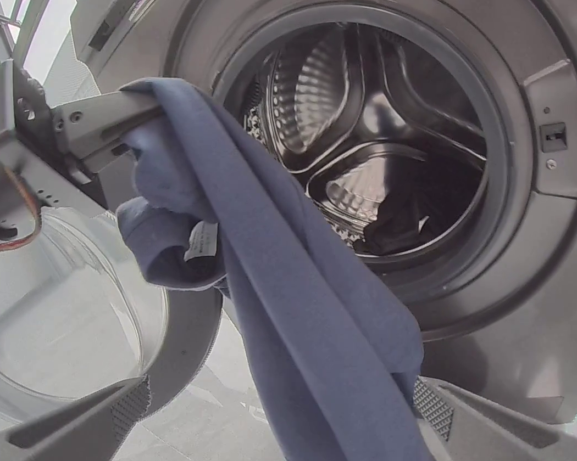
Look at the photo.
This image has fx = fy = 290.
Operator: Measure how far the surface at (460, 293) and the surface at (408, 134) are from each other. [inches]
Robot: 12.2 in
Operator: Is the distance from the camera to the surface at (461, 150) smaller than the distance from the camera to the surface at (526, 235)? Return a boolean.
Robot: false
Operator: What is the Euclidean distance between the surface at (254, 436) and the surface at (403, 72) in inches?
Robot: 29.7 in
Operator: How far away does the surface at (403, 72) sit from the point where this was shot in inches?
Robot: 16.5 in
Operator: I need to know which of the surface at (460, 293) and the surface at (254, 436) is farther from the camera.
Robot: the surface at (254, 436)
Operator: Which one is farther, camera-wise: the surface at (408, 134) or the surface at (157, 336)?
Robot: the surface at (408, 134)
